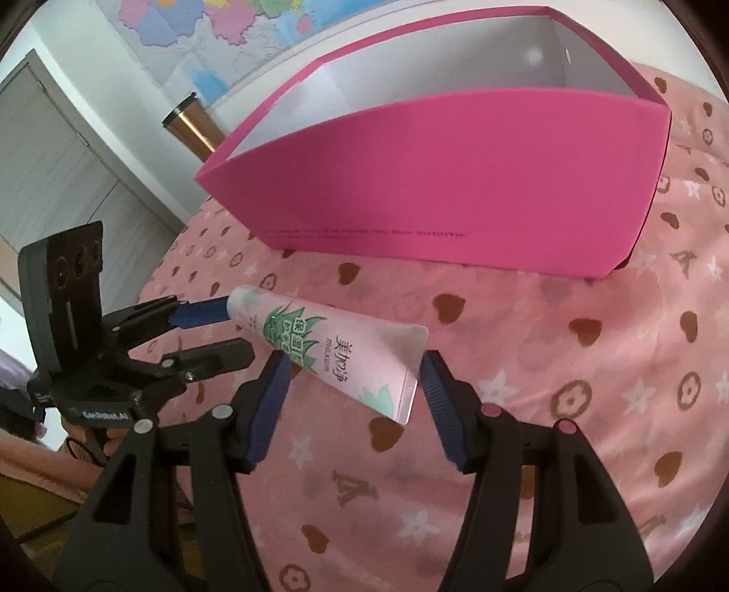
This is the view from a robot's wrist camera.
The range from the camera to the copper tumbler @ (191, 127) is 388 mm.
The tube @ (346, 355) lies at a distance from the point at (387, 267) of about 81 mm.
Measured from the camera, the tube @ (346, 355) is 125 mm away.
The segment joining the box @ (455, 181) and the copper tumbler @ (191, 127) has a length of 503 mm.
